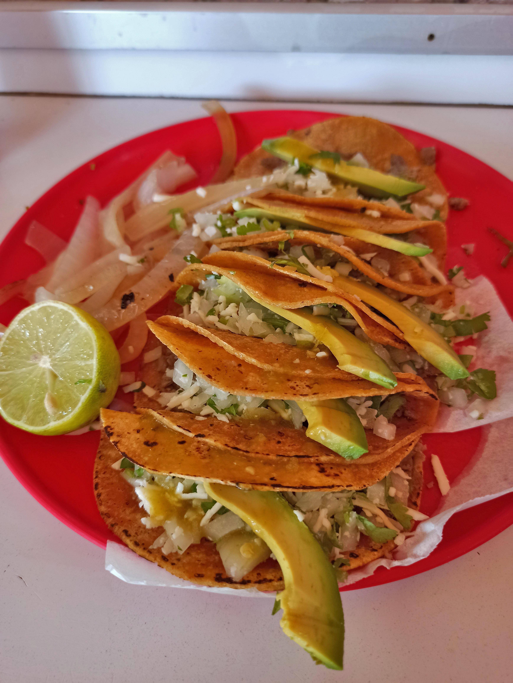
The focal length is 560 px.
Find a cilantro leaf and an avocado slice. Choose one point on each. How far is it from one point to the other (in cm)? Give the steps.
Cilantro leaf: at (462, 324), depth ≈ 25.8 cm
Avocado slice: at (340, 229), depth ≈ 25.7 cm
Gap across the image ≈ 7.1 cm
Depth gap = 25.8 − 25.7 = 0.1 cm
Distance = √(gap across the image² + depth gap²) = √(7.1² + 0.1²) = 7.1 cm
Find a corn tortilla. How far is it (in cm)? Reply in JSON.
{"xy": [205, 551], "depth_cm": 21.8}
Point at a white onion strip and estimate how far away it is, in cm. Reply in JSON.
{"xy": [189, 204], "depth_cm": 30.1}
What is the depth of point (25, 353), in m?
0.246
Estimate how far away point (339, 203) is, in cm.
26.8
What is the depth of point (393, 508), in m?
0.220
